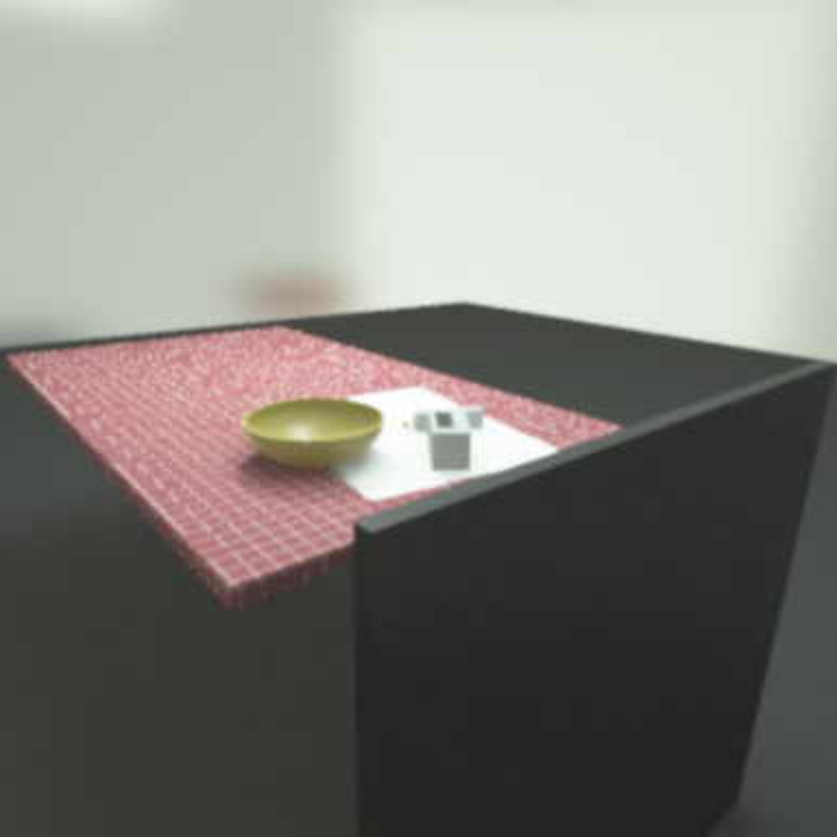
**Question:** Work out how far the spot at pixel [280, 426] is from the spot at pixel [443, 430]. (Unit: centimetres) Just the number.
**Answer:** 28.1

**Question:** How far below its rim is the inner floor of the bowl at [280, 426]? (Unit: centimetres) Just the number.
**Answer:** 5.7

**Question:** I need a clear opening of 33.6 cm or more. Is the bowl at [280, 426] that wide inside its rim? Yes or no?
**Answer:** no

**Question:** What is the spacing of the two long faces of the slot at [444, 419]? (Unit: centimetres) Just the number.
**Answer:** 2.7

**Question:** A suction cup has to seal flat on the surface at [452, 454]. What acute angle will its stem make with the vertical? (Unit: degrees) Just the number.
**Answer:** 90

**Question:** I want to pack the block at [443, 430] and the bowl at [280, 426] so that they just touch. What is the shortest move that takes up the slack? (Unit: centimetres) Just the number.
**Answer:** 6.8

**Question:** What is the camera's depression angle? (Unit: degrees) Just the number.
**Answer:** 18

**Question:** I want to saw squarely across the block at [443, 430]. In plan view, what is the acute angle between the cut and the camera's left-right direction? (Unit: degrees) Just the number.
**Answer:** 3

